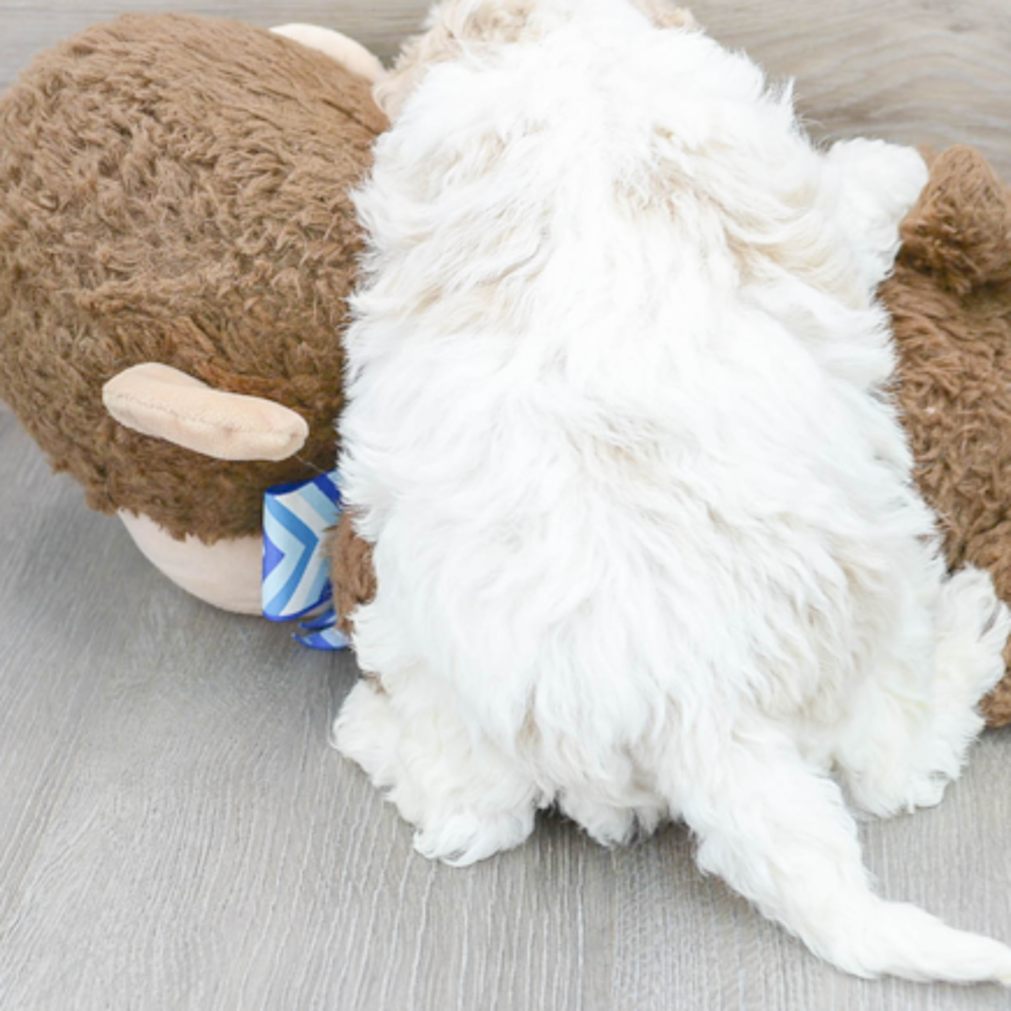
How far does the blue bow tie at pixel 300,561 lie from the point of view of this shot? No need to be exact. approximately 57 cm
